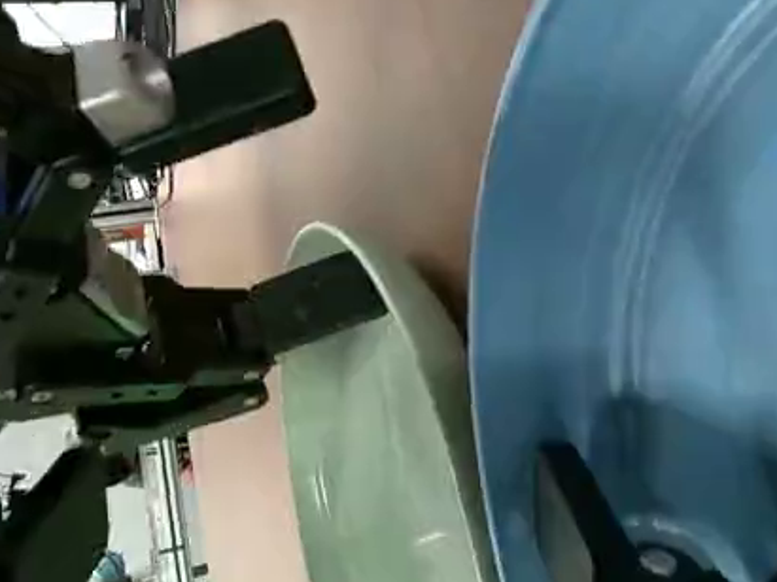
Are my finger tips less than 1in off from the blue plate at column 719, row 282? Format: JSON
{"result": false}
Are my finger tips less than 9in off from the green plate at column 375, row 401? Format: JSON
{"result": true}
